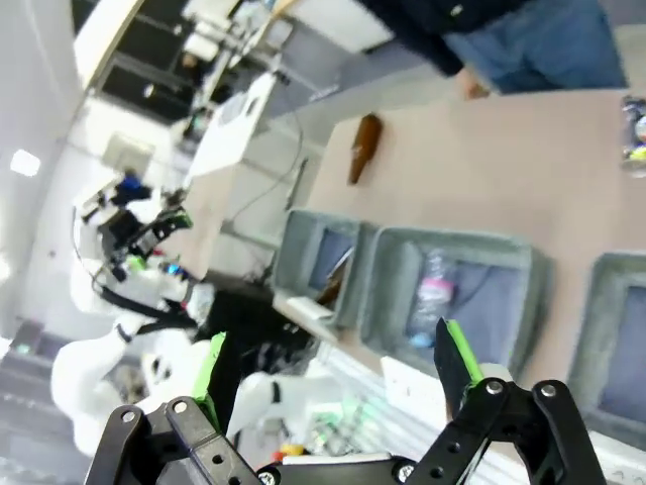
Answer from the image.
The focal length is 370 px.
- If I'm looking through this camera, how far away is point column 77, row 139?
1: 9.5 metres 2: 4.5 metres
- 2
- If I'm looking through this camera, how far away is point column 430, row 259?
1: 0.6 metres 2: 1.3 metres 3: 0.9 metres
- 1
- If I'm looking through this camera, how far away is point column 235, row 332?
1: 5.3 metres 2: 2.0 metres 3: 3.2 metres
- 2
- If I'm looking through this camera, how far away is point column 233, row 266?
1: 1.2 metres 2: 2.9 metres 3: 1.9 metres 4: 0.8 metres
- 2
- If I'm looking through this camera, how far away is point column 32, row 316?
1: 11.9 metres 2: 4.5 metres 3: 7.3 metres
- 2
